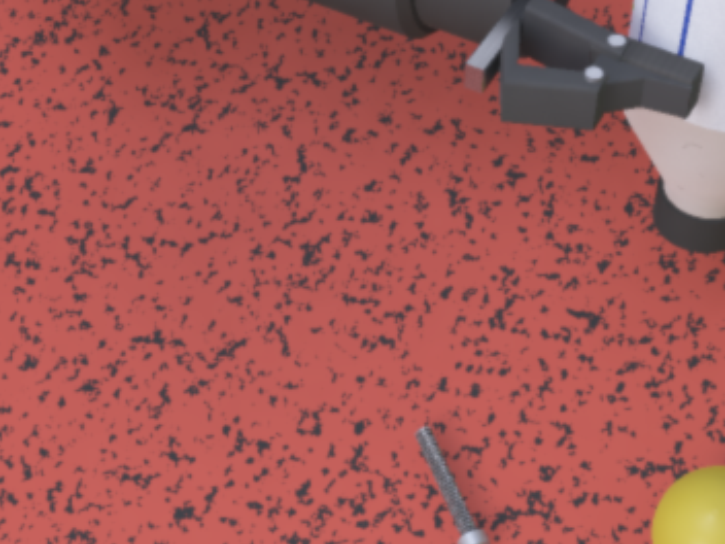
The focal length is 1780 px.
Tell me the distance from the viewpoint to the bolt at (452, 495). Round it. It's about 56cm away.
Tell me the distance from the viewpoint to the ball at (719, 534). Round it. It's about 50cm away.
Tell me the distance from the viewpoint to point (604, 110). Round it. It's about 47cm away.
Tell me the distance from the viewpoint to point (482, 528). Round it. It's about 56cm away.
